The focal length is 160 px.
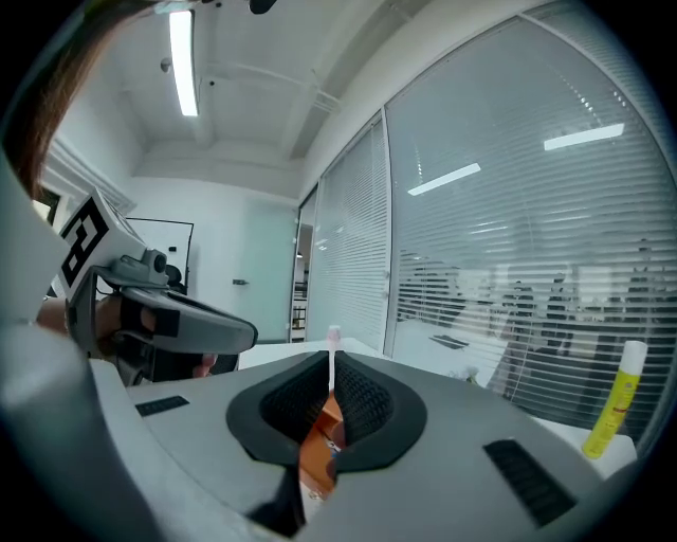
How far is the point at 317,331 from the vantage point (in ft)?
4.375

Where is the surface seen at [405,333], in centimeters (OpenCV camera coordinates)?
(28.2, 26.7, 61.6)

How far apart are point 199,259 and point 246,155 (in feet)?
6.031

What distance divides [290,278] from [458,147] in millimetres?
2325

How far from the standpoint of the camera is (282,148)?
223.8 centimetres

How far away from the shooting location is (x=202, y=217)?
5.910ft

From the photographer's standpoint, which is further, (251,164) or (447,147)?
(251,164)

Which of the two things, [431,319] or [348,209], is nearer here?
[431,319]

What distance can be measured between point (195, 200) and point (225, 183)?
52.1cm

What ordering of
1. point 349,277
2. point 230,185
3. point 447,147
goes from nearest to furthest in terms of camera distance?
point 447,147 → point 349,277 → point 230,185

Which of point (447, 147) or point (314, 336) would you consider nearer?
point (447, 147)

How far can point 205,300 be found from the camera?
5.858ft

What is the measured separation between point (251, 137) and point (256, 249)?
1981 mm

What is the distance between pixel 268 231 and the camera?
87.09 inches

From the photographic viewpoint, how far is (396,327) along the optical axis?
66.5 centimetres

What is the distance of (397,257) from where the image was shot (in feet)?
2.318

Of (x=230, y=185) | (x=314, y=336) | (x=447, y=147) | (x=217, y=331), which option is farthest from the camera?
(x=230, y=185)

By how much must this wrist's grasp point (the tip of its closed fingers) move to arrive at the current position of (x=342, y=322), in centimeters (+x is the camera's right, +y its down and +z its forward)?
(3.2, 29.1, 92.1)

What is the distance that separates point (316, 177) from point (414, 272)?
170.6cm

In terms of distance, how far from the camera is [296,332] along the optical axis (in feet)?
8.053

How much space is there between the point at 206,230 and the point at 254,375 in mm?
2589

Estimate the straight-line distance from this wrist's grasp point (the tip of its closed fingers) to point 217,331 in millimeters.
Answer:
79

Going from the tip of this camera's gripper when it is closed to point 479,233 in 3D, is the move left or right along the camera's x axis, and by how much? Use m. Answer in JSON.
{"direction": "right", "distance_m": 0.456}

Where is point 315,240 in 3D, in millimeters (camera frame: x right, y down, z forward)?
(-231, -301, 1598)

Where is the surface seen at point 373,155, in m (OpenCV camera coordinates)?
(0.234, -0.762, 0.911)

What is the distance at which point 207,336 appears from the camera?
86 millimetres

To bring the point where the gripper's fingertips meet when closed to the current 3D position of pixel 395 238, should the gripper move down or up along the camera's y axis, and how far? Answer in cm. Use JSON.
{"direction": "up", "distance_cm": 20.3}
